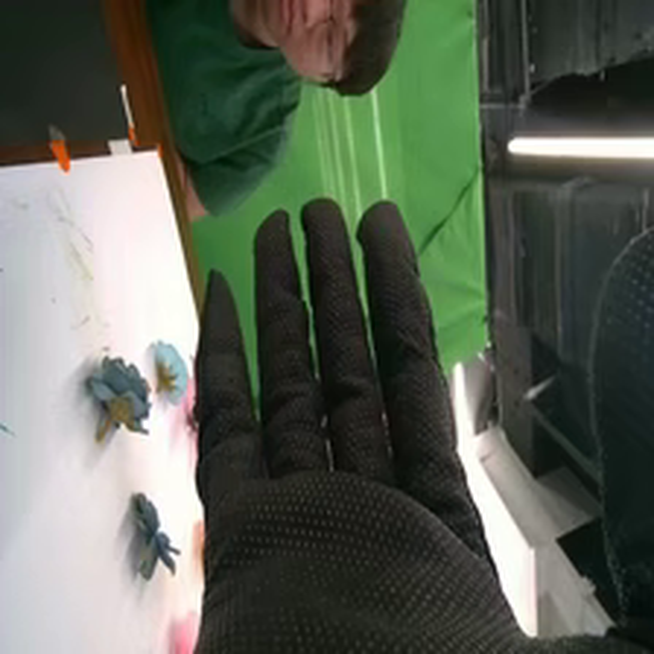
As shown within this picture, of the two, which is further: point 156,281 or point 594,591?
point 594,591

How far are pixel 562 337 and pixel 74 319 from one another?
2932 mm

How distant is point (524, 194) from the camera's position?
2576 millimetres

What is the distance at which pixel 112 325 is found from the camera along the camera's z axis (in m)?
0.278

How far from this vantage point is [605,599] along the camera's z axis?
7.537 ft

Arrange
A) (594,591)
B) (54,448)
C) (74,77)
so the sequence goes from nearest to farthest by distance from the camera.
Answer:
1. (54,448)
2. (74,77)
3. (594,591)

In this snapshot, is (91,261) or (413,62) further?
(413,62)

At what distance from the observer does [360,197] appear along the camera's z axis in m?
1.536

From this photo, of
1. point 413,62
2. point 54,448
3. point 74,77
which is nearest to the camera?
point 54,448

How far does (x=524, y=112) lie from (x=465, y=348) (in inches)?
58.07

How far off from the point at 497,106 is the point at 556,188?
0.658 m

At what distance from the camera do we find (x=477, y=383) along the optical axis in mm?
3418

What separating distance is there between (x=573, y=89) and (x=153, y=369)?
2.693m

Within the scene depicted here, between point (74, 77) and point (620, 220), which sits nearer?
point (74, 77)

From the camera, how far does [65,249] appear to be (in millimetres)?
238

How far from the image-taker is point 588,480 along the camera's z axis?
278.3 centimetres

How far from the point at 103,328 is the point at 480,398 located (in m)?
3.654

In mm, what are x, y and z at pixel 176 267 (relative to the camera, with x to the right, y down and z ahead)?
(-200, -42, 429)

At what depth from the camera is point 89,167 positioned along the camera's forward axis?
280 mm

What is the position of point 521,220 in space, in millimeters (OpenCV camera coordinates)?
(1542, -475, 2648)

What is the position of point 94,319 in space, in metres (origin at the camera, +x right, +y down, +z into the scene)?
(-0.185, -0.002, 0.257)

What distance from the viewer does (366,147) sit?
1492mm

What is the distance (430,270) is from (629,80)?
1351mm
